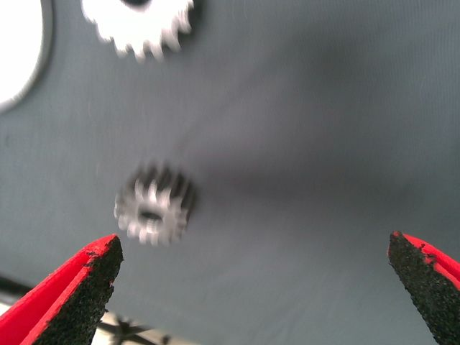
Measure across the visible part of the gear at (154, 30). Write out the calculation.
Real span ≈ 4.3 cm
Endpoints: (98, 30), (189, 30)
Apparent span = 189 - 98 = 91 px
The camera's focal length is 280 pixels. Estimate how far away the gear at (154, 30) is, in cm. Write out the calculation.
Depth = focal length · real span / apparent span = 280 · 4.3 / 91 = 13.2 cm
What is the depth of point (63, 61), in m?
0.14
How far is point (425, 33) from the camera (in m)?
0.12
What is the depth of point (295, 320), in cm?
24.6
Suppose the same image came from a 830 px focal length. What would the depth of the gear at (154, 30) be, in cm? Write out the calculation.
Depth = focal length · real span / apparent span = 830 · 4.3 / 91 = 39.2 cm
